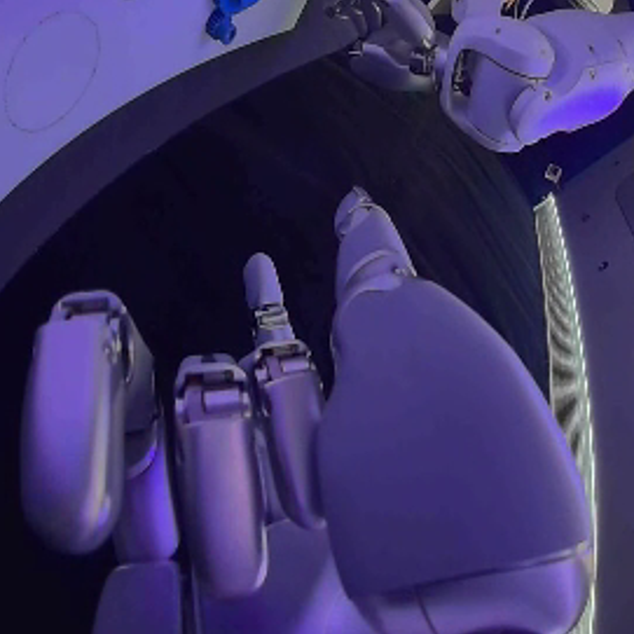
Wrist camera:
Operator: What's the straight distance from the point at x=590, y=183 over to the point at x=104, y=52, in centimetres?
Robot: About 297.4 centimetres apart.
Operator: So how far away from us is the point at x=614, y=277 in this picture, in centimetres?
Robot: Depth: 129.4 centimetres.
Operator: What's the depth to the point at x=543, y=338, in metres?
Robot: Its depth is about 1.509 metres.
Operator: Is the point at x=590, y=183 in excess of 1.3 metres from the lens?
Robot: Yes
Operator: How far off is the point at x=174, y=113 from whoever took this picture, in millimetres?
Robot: 287 millimetres, roughly.
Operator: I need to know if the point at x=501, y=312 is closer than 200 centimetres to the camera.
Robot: Yes
